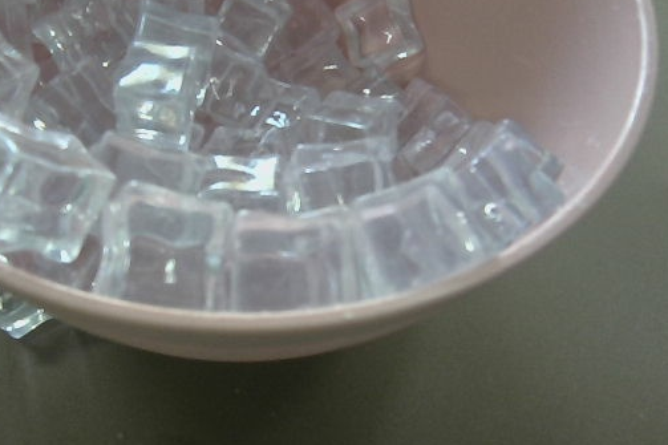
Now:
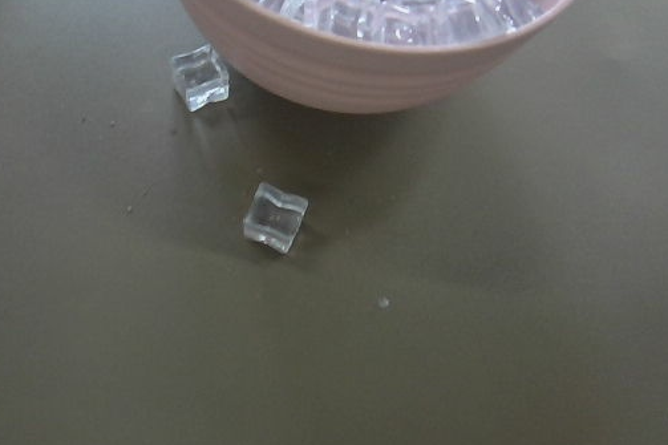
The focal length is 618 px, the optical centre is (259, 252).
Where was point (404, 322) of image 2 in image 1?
out of view
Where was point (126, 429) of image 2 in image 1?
out of view
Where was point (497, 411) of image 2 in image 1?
out of view
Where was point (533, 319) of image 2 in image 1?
out of view
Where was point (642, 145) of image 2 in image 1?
out of view
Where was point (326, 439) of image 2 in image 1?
out of view
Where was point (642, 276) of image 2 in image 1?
out of view
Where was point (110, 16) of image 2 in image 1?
out of view
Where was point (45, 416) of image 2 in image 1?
out of view
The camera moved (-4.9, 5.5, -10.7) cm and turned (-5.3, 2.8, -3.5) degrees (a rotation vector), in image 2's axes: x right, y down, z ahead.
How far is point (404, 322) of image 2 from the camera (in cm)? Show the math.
Match in image 1: out of view, so can't triangulate
Depth ~ 28.5 cm
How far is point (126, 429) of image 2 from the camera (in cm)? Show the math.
Match in image 1: out of view, so can't triangulate
Depth ~ 25.3 cm
